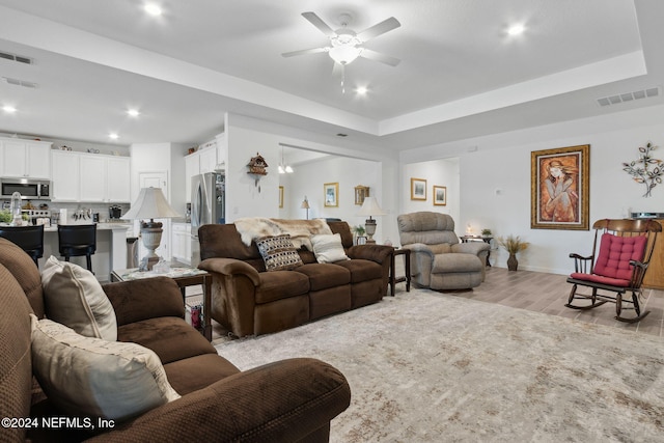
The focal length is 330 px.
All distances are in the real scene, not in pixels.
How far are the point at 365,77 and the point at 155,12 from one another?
94.1 inches

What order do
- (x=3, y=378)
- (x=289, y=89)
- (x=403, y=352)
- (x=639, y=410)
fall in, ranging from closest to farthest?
(x=3, y=378) < (x=639, y=410) < (x=403, y=352) < (x=289, y=89)

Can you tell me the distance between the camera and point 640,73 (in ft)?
11.9

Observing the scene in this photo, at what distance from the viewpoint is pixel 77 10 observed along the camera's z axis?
2.88 m

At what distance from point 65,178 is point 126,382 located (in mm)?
7789

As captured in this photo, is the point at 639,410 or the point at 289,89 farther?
the point at 289,89

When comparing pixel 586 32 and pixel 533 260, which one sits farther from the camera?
pixel 533 260

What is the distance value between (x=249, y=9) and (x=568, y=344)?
3862 mm

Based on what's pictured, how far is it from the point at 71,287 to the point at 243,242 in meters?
2.17

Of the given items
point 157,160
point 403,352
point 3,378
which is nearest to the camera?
point 3,378

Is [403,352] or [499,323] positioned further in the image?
[499,323]

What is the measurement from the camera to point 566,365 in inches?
91.5

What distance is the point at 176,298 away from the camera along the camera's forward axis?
6.57ft

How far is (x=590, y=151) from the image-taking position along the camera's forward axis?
17.6 feet

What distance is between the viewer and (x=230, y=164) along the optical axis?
4.87 m

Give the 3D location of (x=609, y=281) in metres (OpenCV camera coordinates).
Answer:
(2.78, 0.60, 3.33)

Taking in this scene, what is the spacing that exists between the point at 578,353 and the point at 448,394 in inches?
51.2

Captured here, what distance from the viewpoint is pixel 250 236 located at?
3.37m

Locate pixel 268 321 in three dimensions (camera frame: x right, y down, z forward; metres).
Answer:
(-0.55, 0.86, 2.88)

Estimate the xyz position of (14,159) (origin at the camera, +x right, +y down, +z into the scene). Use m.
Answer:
(-5.83, -1.14, 6.09)

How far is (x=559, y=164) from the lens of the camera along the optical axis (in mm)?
5695

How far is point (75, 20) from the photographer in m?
3.02

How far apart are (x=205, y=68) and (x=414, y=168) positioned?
225 inches
